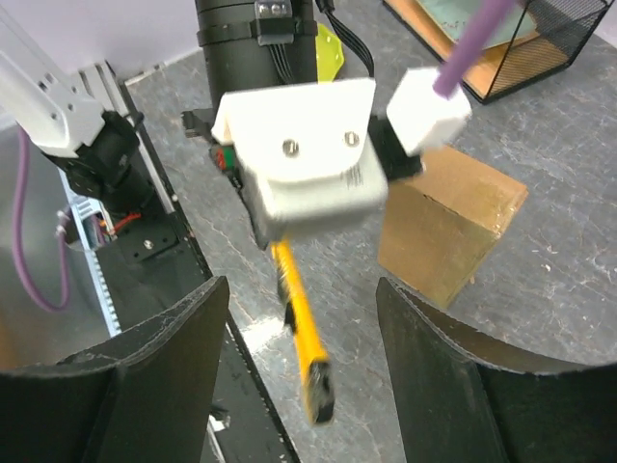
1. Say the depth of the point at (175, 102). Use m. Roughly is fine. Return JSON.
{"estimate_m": 0.61}
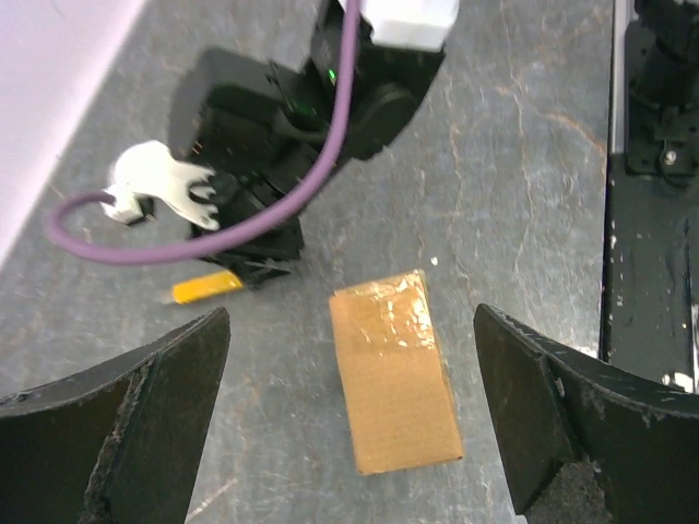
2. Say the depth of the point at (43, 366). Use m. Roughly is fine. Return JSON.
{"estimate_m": 0.48}
